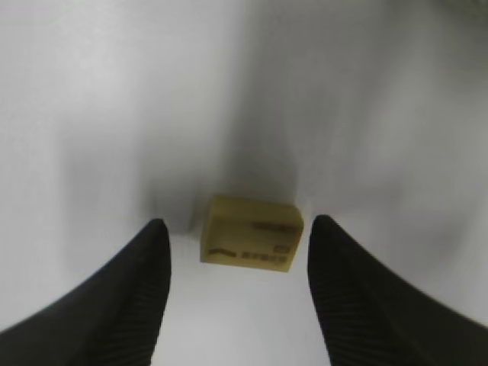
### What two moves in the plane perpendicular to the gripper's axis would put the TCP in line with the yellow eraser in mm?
right: 2, up: 4

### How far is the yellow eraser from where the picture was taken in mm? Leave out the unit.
121

